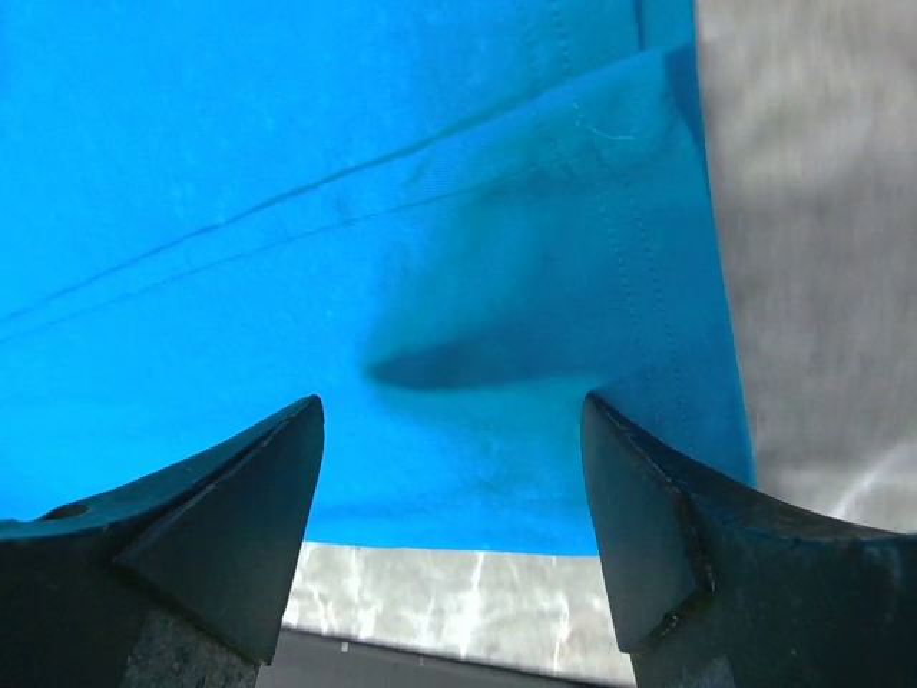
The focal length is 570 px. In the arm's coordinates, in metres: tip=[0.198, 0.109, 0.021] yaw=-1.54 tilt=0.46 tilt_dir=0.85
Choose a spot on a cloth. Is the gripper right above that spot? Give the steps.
Cloth: at (424, 214)
Spot straight below the gripper: (465, 385)
Error right in the image: about -0.010 m
Error up in the image: about 0.048 m
Image right, in the arm's axes = (cos(yaw), sin(yaw)) = (cos(-1.54), sin(-1.54)) = (0.031, -1.000)
Image up, in the arm's axes = (-sin(yaw), cos(yaw)) = (1.000, 0.031)
Move = error right * image right + error up * image up = -0.010 * (0.031, -1.000) + 0.048 * (1.000, 0.031) = (0.048, 0.011) m
New position = tip + move = (0.198, 0.109) + (0.048, 0.011) = (0.246, 0.120) m
Distance to move = sqrt(0.048^2 + 0.011^2) = 0.049 m
Lined up (within 0.02 m)? 0.049 >= 0.02, so no
